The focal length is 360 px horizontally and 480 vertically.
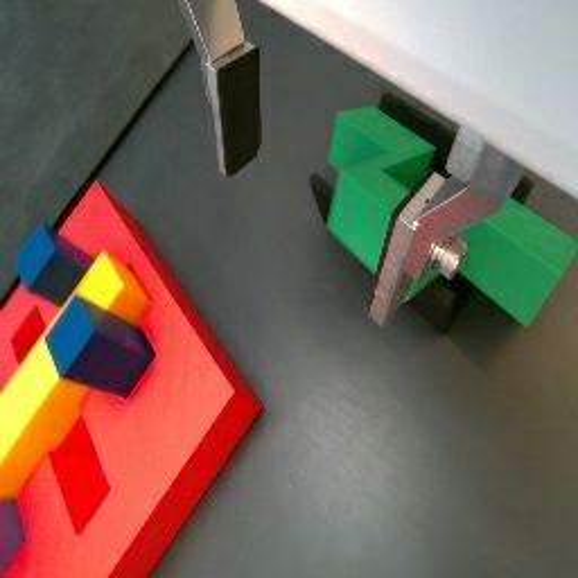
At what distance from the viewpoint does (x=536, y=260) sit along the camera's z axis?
18.9cm

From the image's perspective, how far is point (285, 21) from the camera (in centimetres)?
39.7

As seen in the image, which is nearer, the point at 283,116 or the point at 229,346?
the point at 229,346

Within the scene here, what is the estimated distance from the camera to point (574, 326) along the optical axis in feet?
0.74

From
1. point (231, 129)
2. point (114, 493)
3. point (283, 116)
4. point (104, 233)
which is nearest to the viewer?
point (231, 129)

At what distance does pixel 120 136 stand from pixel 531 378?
0.46 meters

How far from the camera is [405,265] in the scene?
115 mm

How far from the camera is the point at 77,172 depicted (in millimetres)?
424

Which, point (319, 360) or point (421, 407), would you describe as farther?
point (319, 360)

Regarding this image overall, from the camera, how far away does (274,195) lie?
0.33 meters

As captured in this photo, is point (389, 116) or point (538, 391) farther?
point (389, 116)

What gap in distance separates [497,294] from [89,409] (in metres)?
0.29

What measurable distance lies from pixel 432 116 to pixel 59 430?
360 mm

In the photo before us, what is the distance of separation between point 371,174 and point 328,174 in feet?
0.38

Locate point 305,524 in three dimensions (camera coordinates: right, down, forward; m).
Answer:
(0.016, 0.122, 0.245)

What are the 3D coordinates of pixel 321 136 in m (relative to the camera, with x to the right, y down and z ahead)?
(0.037, -0.110, 0.335)

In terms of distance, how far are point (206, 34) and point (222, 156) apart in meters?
0.04

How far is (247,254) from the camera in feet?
1.07

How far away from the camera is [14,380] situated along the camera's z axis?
26.5cm

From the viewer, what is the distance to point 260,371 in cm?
28.9

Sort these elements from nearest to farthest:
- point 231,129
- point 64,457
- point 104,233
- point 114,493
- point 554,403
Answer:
point 231,129
point 554,403
point 114,493
point 64,457
point 104,233

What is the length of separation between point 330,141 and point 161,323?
0.640ft

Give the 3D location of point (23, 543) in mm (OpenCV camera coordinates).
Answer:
(-187, 137, 254)
